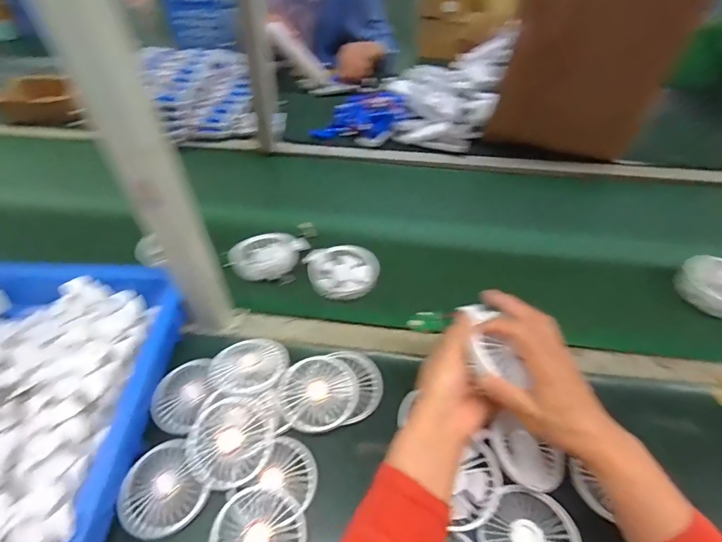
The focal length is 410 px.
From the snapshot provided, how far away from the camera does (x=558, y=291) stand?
82.9 centimetres

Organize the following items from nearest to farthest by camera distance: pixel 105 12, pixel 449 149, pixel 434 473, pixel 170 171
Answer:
pixel 105 12 < pixel 434 473 < pixel 170 171 < pixel 449 149

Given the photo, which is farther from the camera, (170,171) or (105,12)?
(170,171)

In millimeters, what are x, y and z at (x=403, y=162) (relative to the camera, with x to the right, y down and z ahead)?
(81, -216, 822)

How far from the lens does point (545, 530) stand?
1.350 ft

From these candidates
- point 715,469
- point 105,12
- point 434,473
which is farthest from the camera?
point 715,469

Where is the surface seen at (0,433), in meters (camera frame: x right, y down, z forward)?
(-0.353, 0.158, 0.385)

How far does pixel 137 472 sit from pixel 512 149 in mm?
789

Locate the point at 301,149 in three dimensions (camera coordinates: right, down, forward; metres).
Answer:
(-0.124, -0.252, 0.845)

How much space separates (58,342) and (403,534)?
1.385 feet

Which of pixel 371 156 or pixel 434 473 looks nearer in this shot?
pixel 434 473

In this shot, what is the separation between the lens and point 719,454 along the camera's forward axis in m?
0.466

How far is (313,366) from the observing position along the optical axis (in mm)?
499

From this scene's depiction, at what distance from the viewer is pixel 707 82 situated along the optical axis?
3.694 feet

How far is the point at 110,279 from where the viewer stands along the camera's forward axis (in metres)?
0.518

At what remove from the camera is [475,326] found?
16.27 inches

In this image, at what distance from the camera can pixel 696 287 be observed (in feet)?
1.892

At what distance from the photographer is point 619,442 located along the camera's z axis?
357 mm

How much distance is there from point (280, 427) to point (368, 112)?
64.9 cm

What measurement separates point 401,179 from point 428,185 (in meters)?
0.056

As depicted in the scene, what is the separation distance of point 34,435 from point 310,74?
91.5 cm

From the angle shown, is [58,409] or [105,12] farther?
[58,409]

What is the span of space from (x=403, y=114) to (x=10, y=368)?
2.603 ft
